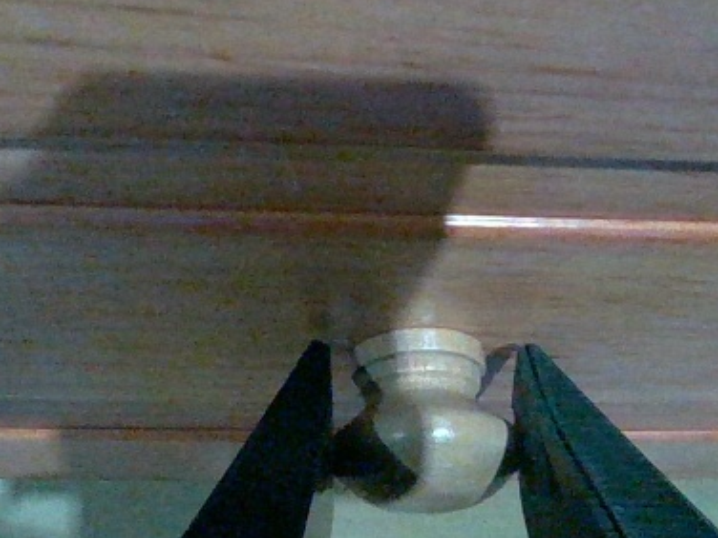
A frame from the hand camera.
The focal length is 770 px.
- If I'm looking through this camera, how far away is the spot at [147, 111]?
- It's roughly 6.3 centimetres from the lens.
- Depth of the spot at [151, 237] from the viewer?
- It's about 7.7 centimetres away.
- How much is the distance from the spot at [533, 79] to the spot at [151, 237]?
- Just about 4.0 centimetres.
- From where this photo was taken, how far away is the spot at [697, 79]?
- I'd estimate 6.2 centimetres.
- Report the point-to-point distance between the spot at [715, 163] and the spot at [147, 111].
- The distance is about 5.2 centimetres.
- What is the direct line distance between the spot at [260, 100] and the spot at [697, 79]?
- I'd say 3.6 centimetres.
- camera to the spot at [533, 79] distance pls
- Depth: 6.1 centimetres.
